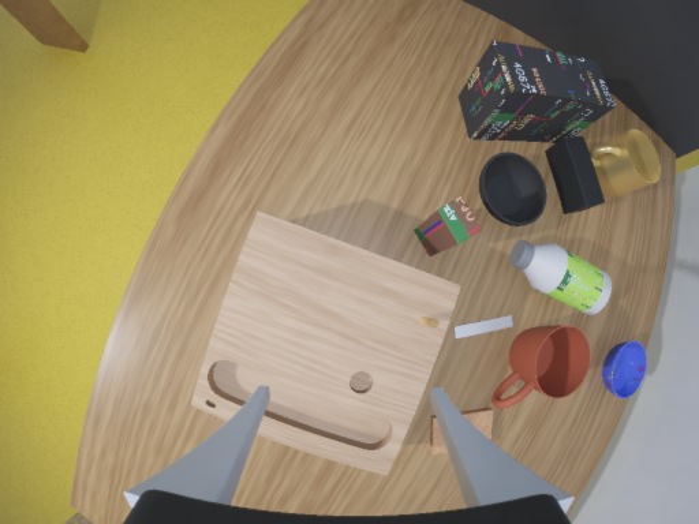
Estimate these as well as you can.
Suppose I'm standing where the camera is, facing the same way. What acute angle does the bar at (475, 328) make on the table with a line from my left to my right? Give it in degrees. 8
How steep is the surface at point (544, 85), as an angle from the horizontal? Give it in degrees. 0
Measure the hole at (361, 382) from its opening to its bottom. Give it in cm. 1
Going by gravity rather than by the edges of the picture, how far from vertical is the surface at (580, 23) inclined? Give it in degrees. 0
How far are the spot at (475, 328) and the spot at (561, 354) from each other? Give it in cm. 12
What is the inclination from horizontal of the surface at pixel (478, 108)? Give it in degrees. 90
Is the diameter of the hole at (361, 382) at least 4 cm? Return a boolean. False
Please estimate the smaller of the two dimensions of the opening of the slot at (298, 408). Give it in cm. 4
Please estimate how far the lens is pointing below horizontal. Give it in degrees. 84
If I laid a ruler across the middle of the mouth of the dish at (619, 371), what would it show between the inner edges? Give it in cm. 7
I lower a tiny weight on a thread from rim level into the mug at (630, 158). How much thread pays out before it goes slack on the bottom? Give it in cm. 7
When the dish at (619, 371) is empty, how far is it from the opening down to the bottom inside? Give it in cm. 2
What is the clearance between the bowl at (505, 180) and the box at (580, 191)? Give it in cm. 5
